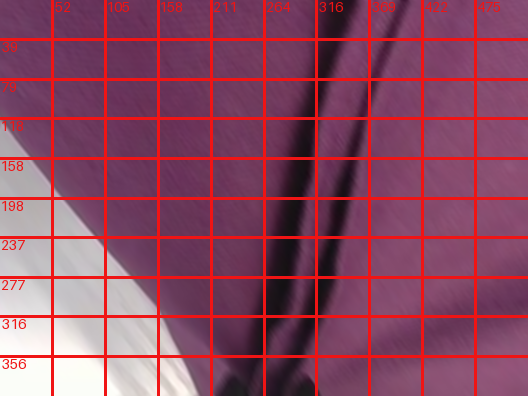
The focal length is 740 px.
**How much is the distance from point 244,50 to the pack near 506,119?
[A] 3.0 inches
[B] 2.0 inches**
B

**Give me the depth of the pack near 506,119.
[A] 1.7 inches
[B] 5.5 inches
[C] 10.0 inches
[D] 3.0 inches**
B

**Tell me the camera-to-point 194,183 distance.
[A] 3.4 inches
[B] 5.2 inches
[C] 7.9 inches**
B

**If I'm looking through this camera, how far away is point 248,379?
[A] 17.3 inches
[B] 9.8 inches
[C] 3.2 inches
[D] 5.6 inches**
D

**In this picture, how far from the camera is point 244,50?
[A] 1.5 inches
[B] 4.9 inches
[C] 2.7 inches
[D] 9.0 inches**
B

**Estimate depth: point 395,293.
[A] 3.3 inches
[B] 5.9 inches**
B

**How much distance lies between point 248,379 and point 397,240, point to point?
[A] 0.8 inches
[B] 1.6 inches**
B

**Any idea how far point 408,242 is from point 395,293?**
0.5 inches.

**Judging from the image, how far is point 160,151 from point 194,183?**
0.3 inches.

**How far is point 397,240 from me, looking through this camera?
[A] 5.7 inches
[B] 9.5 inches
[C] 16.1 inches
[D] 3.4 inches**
A

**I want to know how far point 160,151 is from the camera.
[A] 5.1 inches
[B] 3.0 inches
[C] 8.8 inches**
A

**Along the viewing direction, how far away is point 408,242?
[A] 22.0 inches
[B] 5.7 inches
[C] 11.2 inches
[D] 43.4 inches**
B

